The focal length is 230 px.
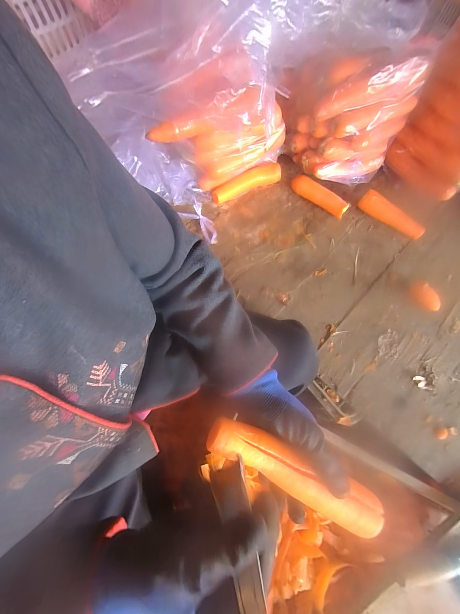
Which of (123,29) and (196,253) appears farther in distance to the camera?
(123,29)

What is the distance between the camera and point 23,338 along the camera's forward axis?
161 mm

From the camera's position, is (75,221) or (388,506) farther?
(388,506)

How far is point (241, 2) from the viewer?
38.9cm

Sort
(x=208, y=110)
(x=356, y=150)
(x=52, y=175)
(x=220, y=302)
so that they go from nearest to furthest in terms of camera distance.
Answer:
(x=52, y=175)
(x=220, y=302)
(x=208, y=110)
(x=356, y=150)

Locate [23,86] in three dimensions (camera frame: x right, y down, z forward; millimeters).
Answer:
(-109, -116, 123)

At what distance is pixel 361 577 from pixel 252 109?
877 millimetres

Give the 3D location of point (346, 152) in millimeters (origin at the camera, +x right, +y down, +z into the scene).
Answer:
(284, -375, 568)

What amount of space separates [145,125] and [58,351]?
477 millimetres

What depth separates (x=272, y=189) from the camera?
66.4 centimetres

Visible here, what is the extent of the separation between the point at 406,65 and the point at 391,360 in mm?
577

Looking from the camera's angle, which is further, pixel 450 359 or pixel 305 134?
pixel 305 134

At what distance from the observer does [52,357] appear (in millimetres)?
172

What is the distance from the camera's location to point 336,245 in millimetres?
584

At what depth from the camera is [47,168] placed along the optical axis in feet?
0.44

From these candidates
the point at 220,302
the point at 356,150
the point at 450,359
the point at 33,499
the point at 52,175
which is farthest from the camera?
the point at 356,150

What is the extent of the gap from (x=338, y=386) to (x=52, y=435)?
466mm

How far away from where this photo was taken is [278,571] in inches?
16.27

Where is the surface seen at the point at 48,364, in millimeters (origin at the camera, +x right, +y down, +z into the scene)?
(-135, 43, 175)

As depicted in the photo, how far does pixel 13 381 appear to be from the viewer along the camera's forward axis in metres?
0.15

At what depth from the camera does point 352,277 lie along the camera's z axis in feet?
1.83

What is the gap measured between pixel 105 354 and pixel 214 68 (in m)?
0.55

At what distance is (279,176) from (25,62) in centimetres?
62.2
